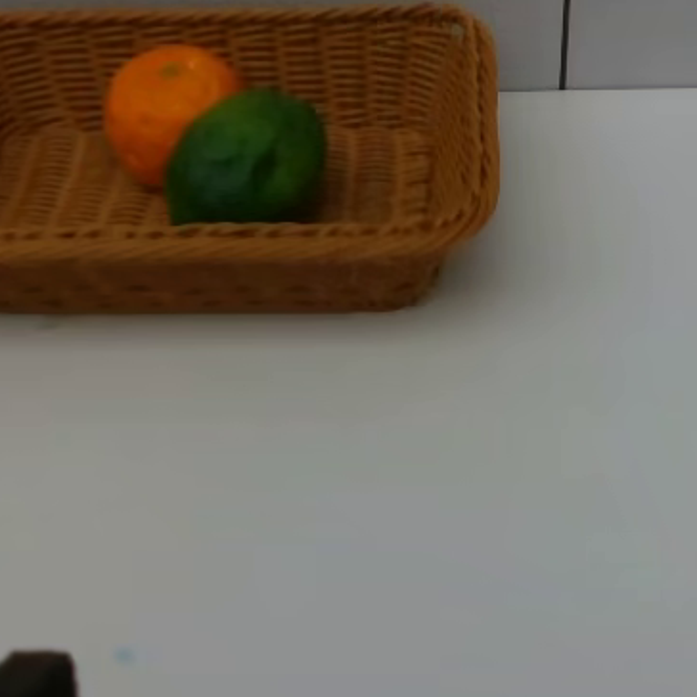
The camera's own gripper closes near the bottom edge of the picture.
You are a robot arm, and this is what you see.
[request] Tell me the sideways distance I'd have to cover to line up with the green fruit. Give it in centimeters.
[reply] Just about 7.6 cm to the left.
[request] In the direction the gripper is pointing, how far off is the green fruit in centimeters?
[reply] 42.7 cm along the approach axis.
